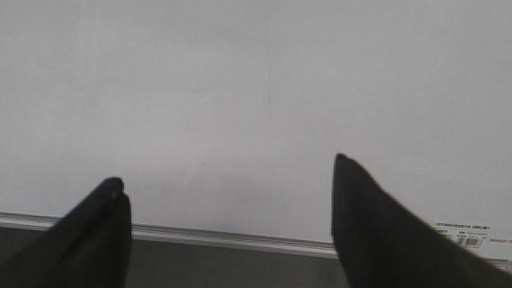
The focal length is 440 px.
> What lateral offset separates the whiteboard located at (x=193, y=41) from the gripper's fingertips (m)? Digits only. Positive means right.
-0.03
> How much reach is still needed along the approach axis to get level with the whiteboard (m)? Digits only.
0.21
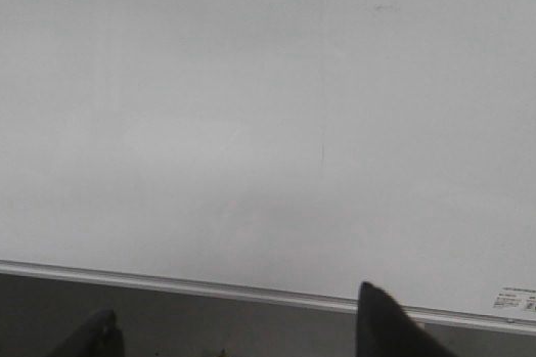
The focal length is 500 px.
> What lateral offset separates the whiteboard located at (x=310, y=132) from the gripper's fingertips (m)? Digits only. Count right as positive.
0.04
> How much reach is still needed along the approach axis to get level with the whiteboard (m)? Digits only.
0.22
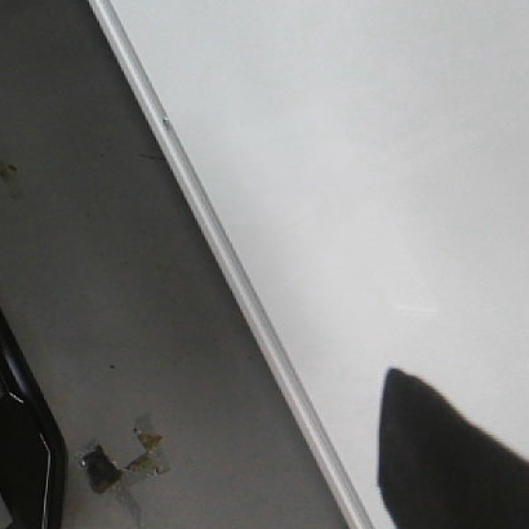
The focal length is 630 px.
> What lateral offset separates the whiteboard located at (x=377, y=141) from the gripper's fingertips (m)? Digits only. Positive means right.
0.10
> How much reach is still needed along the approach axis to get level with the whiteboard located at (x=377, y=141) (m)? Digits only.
0.24
